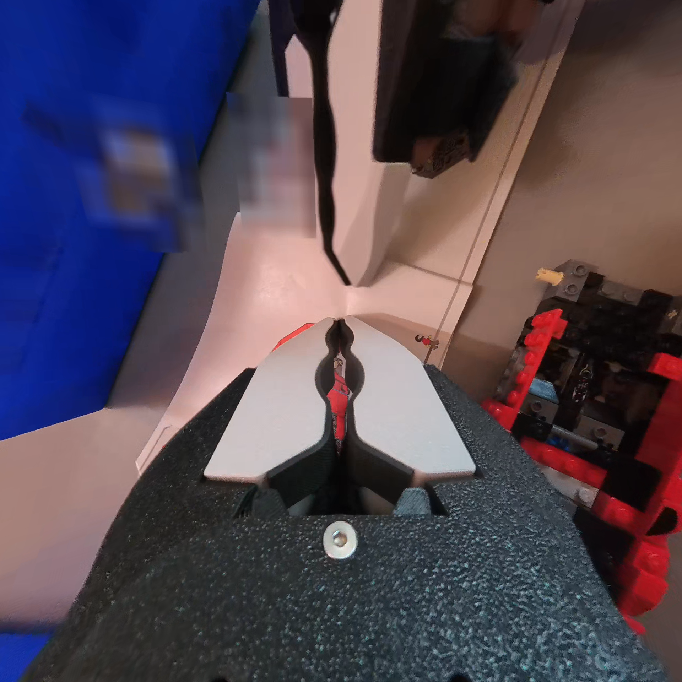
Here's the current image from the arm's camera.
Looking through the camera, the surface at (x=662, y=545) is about 10 cm away.
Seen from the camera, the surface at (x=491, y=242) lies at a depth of 13 cm.
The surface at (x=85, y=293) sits 14 cm from the camera.
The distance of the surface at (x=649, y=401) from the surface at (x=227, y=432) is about 16 cm.
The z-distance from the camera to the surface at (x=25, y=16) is 8 cm.
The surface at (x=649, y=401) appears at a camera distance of 11 cm.
